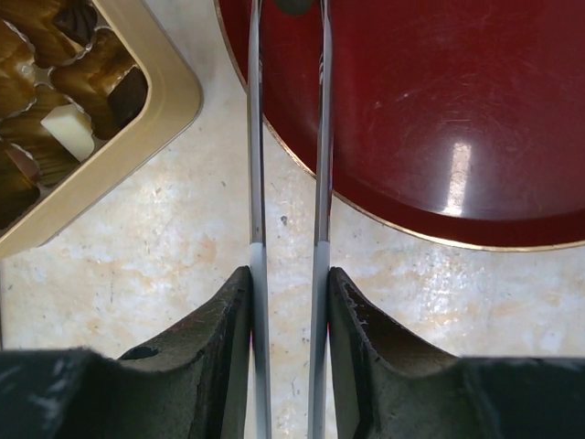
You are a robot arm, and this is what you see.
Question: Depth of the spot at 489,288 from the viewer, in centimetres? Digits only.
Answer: 23.4

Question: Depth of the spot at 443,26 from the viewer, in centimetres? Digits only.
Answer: 20.4

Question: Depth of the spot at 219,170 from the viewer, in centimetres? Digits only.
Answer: 25.0

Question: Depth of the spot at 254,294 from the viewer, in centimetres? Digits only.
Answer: 12.4

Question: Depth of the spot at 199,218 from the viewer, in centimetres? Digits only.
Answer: 26.0

